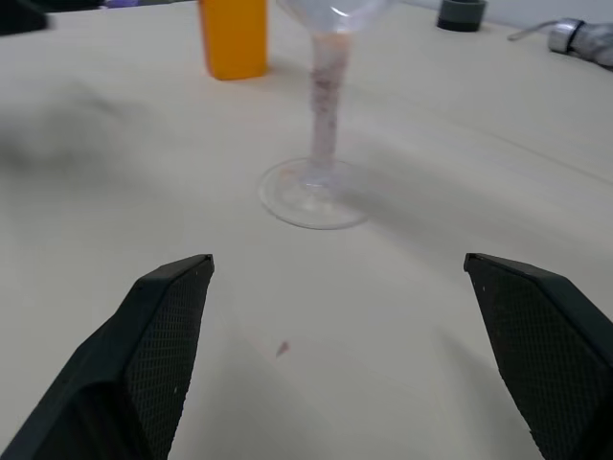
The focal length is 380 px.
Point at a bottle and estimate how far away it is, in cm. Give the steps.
Position in the image: (233, 23)
Endpoints: (203, 40), (266, 40)
Span in the image = 266 − 203 = 63 px
Real span ≈ 5.7 cm
Depth = focal length × real span ÷ span in the image = 380 × 5.7 ÷ 63 = 34.4 cm
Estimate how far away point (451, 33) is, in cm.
53.9
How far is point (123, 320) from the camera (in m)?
0.064
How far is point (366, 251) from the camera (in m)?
0.174
